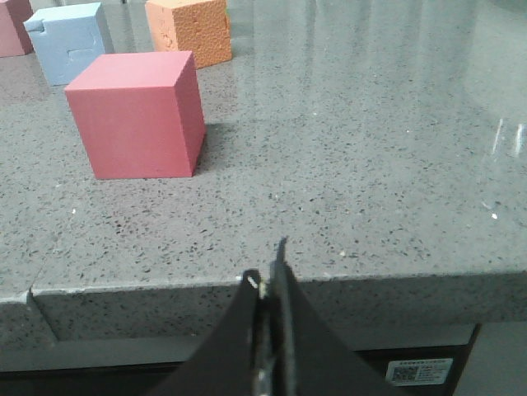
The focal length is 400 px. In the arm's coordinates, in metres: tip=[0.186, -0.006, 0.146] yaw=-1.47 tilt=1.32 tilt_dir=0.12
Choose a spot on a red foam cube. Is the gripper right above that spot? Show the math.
Red foam cube: pixel (138, 112)
Going straight down, the gripper lands at: (283, 386)
Error right in the picture ~ -0.071 m
Error up in the picture ~ 0.136 m
Picture right, in the arm's axes = (cos(yaw), sin(yaw)) = (cos(-1.47), sin(-1.47)) = (0.101, -0.995)
Picture up, in the arm's axes = (-sin(yaw), cos(yaw)) = (0.995, 0.101)
Move = error right * picture right + error up * picture up = -0.071 * (0.101, -0.995) + 0.136 * (0.995, 0.101) = (0.128, 0.084) m
New position = tip + move = (0.186, -0.006) + (0.128, 0.084) = (0.314, 0.078) m
Length of the move = sqrt(0.128**2 + 0.084**2) = 0.153 m
Lined up (within 0.02 m)? 0.153 >= 0.02, so no
